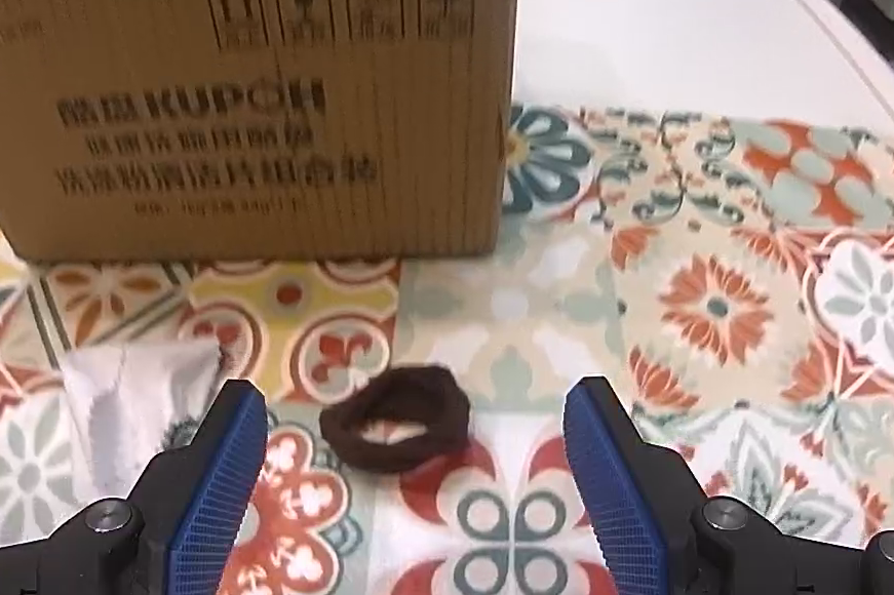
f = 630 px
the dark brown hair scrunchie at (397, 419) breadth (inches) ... 1.9
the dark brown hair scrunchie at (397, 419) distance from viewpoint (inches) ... 8.6
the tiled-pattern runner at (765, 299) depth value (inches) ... 9.9
